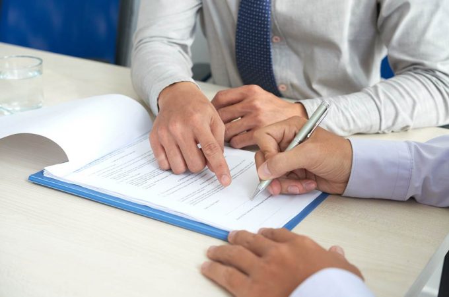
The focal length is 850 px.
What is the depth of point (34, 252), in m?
0.789
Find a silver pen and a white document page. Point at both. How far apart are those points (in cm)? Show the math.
Silver pen: at (300, 138), depth: about 92.0 cm
White document page: at (187, 187), depth: about 92.0 cm
Difference across the image: about 13.3 cm
Depth difference = 92.0 - 92.0 = 0.0 cm
Distance = sqrt(difference across the image^2 + depth difference^2) = sqrt(13.3^2 + 0.0^2) = 13.3 cm
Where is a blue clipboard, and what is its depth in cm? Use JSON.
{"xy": [155, 212], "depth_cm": 85.7}
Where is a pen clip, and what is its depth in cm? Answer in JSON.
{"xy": [317, 123], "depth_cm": 92.6}
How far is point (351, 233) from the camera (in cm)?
84.9
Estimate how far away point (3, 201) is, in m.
0.878
